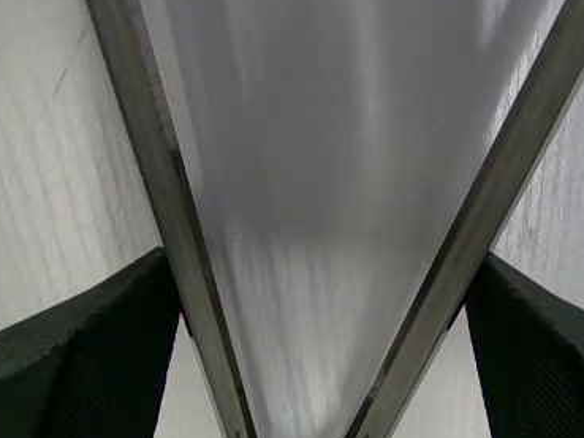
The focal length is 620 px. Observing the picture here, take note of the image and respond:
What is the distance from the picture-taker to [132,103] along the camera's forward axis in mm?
136

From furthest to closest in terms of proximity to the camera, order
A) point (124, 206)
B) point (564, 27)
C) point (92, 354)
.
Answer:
point (124, 206) → point (564, 27) → point (92, 354)

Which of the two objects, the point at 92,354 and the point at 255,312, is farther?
the point at 255,312

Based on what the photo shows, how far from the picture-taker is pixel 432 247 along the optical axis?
14.8 cm

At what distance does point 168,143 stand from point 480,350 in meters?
0.084

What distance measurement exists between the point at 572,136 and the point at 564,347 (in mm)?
63

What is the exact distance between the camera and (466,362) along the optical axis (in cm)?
16.4

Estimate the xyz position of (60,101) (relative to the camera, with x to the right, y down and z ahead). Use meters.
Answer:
(-0.051, -0.026, 0.139)

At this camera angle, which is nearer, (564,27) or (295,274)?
(564,27)

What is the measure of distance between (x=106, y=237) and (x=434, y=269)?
0.080 meters

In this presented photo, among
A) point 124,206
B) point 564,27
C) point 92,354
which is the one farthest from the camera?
point 124,206

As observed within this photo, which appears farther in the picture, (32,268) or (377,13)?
(32,268)

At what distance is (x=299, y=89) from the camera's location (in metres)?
0.133

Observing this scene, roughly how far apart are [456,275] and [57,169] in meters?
0.098

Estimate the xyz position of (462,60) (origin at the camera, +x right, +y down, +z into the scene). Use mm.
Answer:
(36, -34, 128)

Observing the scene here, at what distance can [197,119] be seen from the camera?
0.453 ft

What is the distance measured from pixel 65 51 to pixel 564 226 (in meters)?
0.119

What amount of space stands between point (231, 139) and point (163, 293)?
0.120ft

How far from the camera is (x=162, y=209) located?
0.148 meters

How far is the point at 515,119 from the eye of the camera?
13.2 cm

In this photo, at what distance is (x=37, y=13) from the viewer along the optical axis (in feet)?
0.427

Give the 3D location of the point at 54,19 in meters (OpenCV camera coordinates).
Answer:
(-0.050, -0.042, 0.130)

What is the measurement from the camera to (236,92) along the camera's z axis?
13.5cm
